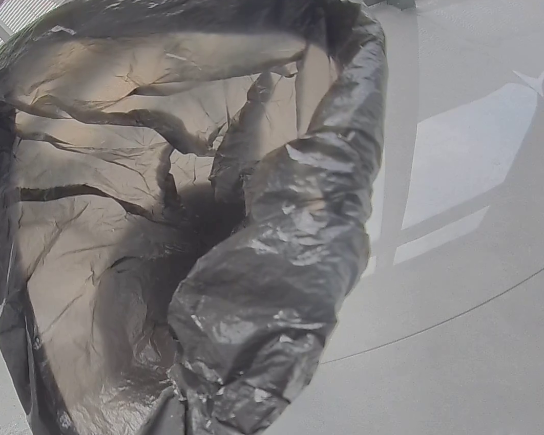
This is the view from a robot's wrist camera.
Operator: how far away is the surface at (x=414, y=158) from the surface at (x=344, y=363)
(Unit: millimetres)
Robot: approx. 372 millimetres
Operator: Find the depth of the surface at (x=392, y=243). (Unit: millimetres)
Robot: approx. 426 millimetres
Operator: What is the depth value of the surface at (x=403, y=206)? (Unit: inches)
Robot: approx. 17.8 inches
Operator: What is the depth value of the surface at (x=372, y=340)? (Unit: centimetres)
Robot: approx. 36.1 centimetres
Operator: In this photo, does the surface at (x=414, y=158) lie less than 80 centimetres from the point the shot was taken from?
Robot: yes
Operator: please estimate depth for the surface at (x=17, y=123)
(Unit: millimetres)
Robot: approx. 116 millimetres
